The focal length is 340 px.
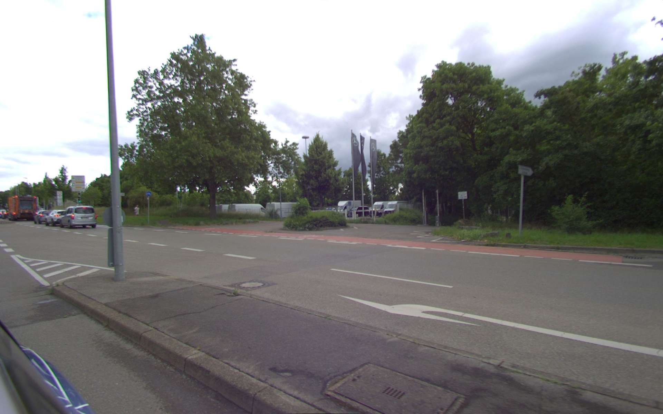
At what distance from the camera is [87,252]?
13.3m

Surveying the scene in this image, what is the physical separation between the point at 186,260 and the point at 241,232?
1281 cm

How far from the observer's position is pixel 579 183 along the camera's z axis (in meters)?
18.7

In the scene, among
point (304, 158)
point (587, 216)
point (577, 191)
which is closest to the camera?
point (587, 216)

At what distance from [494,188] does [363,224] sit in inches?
411

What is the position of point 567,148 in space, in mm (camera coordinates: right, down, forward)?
(12671, -2911, 18104)

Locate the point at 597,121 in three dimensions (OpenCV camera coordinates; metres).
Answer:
(15.97, -4.81, 20.31)

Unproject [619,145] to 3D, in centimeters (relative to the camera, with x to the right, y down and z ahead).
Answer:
(1562, -311, 1836)

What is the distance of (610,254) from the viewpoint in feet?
35.9

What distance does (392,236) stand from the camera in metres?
19.0

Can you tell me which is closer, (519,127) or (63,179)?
(519,127)

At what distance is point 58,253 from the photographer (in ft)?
43.1

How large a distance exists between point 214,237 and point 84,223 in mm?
15216

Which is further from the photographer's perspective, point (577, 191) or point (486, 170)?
point (486, 170)

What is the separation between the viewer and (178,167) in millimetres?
28535

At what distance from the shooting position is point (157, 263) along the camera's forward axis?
10132 mm

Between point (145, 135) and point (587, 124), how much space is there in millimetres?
33755

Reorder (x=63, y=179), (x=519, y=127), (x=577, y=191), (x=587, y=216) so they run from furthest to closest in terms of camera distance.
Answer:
(x=63, y=179) → (x=519, y=127) → (x=577, y=191) → (x=587, y=216)

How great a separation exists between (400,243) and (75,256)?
1253 cm

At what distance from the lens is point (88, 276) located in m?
8.25

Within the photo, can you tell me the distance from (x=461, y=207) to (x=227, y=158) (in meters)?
41.5

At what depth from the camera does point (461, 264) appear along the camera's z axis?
926 cm
